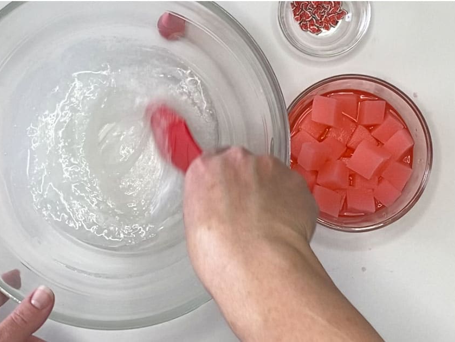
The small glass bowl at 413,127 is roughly 4.4in across.
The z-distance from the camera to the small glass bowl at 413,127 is 23.2in.
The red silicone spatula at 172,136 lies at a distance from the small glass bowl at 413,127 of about 7.1in.
